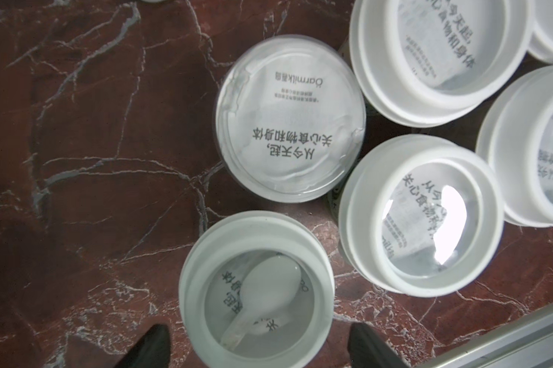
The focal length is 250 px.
width of the yogurt lid @ [290, 112]?
A: 0.069 m
B: 0.034 m
-> A
Tell me the distance from the viewpoint to the yogurt lid @ [290, 112].
A: 0.262 m
B: 0.120 m
C: 0.055 m
D: 0.025 m
-> B
